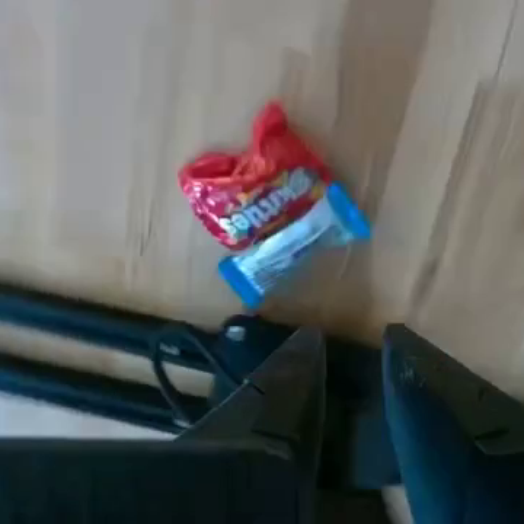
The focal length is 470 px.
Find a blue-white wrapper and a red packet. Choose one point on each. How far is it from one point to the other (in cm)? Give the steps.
Blue-white wrapper: at (290, 253), depth: about 26.2 cm
Red packet: at (246, 197), depth: about 25.1 cm
Offset in the image plane: about 3.8 cm
Depth offset = 26.2 - 25.1 = 1.1 cm
Distance = sqrt(offset in the image plane^2 + depth offset^2) = sqrt(3.8^2 + 1.1^2) = 4.0 cm
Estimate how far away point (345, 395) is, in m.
0.29
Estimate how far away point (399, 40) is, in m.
0.24
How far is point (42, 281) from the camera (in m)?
0.30
